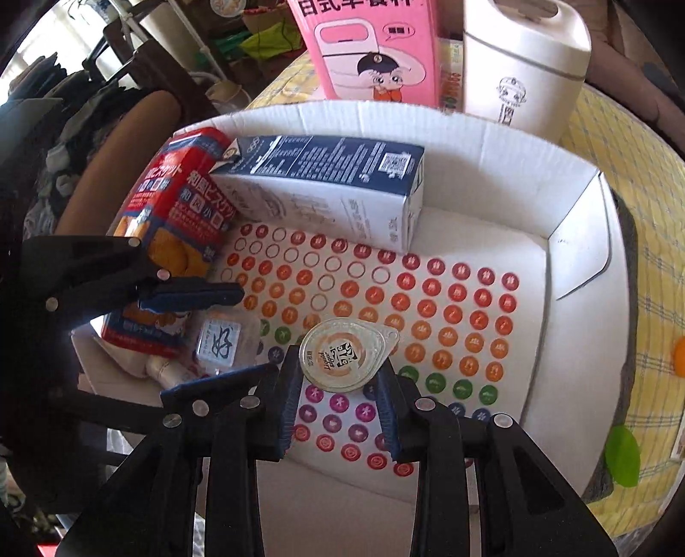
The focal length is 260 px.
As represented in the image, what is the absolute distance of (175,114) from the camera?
1.675 ft

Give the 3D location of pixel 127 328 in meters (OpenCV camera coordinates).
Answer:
(-0.125, 0.026, 0.120)

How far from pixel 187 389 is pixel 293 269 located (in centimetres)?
10.1

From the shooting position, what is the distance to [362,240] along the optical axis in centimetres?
15.7

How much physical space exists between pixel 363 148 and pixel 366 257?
2.57 inches

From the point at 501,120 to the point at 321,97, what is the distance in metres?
0.19

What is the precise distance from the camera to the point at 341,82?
0.17 meters

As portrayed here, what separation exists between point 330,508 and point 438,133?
217mm

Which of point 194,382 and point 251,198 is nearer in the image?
point 194,382

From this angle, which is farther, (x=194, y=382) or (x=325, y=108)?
(x=325, y=108)

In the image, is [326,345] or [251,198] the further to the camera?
[251,198]

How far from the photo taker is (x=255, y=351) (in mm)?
134

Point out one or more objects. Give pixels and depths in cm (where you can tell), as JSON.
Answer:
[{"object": "round foil-lidded cup", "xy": [343, 356], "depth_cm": 10.8}, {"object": "pink box", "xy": [377, 47]}, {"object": "white lidded canister", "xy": [522, 64]}]

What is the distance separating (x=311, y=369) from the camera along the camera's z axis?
0.349 ft

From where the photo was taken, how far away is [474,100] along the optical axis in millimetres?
136

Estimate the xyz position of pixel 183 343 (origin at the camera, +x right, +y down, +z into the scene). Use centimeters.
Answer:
(-11.3, 4.4, 16.7)

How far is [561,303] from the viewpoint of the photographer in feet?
0.34

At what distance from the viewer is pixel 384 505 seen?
108 mm
